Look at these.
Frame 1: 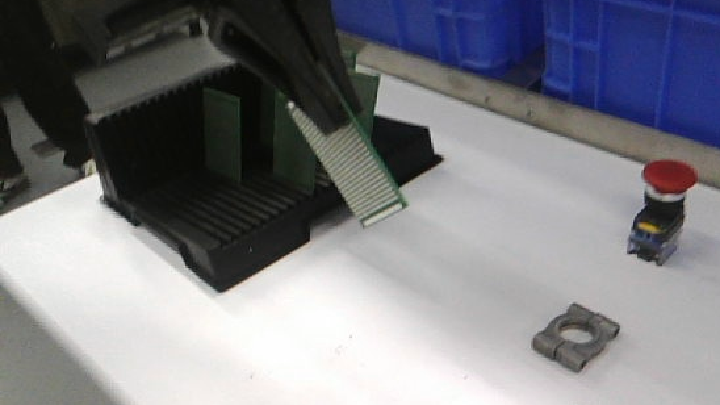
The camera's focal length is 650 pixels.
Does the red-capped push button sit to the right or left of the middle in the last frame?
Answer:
right
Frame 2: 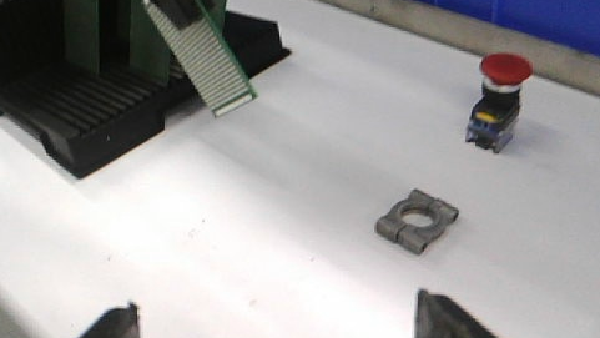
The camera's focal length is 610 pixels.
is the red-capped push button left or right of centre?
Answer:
right
